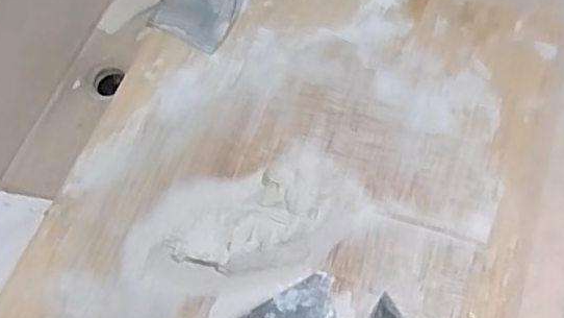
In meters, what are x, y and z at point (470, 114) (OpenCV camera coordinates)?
(0.199, -0.047, 0.685)

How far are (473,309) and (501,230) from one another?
0.271ft

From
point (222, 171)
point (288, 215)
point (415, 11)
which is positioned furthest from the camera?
point (415, 11)

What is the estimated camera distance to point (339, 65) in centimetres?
72.2

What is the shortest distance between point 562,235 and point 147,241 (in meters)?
0.40

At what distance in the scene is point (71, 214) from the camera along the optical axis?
66.3 centimetres

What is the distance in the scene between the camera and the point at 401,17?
74.8 centimetres

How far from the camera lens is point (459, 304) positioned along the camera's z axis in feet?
1.95

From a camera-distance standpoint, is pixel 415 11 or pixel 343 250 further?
pixel 415 11

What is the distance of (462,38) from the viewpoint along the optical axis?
0.73 metres

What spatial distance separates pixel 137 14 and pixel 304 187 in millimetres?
335

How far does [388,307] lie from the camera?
0.37 m

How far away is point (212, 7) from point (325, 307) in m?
0.47

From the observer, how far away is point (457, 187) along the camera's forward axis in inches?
25.63

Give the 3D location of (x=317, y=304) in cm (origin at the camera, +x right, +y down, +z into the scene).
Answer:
(2.1, 8.6, 39.1)

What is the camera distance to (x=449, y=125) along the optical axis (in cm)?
68.2

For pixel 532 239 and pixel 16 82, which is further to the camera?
pixel 16 82

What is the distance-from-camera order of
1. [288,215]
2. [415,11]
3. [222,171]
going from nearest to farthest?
[288,215], [222,171], [415,11]

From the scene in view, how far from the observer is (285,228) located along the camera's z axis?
0.60m

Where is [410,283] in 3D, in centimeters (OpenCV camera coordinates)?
(11.9, 11.4, 60.7)

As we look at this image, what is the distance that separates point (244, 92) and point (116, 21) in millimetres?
197

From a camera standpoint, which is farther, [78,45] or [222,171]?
[78,45]

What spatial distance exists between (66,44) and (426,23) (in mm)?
412
